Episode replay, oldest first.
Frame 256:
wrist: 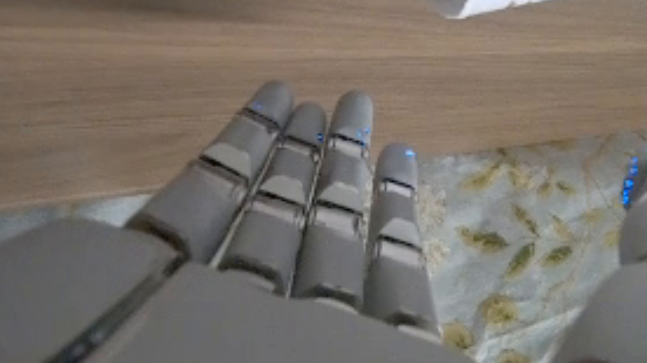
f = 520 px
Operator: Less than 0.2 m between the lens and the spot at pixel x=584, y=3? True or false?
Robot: False
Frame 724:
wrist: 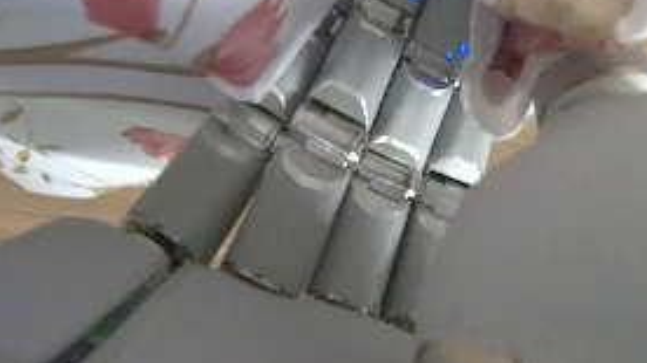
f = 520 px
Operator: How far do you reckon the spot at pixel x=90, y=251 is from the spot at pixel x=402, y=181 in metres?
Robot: 0.055
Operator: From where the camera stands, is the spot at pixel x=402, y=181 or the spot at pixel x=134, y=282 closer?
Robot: spot at pixel x=134, y=282
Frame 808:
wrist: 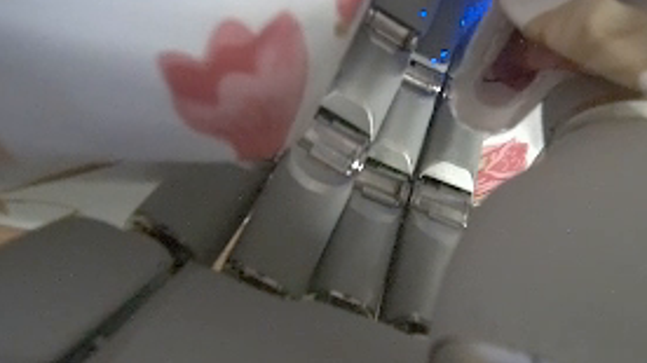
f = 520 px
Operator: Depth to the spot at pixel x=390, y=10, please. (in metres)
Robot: 0.113
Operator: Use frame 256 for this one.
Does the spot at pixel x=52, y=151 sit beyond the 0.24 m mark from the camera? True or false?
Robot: True
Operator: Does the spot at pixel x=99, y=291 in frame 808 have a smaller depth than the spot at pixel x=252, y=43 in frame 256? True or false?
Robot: True
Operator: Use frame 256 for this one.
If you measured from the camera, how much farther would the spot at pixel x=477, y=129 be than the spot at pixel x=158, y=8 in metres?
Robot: 0.229
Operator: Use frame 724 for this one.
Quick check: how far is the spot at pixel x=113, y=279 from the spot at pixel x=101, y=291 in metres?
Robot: 0.002
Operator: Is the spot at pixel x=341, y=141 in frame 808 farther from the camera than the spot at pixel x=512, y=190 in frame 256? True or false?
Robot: False
